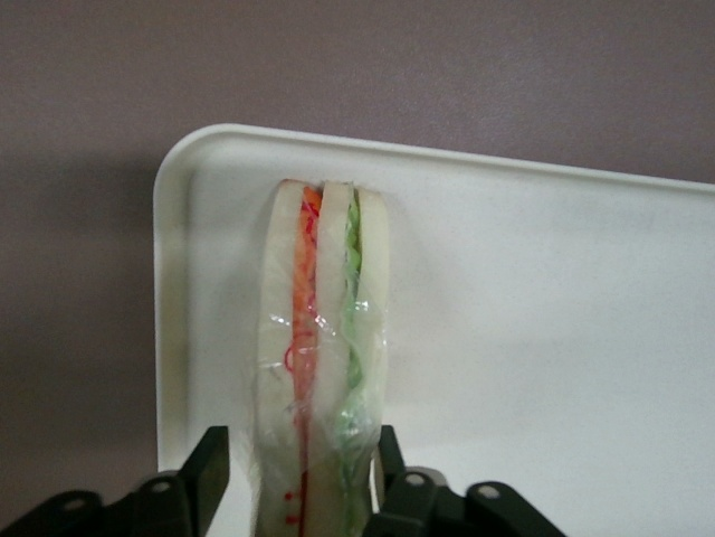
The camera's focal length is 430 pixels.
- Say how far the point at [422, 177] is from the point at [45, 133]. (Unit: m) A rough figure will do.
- 0.17 m
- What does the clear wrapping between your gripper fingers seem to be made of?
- It seems to be made of thin, transparent plastic film.
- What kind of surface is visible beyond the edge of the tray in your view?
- It is a plain, brownish-grey surface.
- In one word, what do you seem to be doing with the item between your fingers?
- Grasping
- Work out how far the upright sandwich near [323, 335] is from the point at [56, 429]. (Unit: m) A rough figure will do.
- 0.18 m
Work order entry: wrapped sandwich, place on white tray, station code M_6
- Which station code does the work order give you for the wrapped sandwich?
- The work order gives the station code M_6.
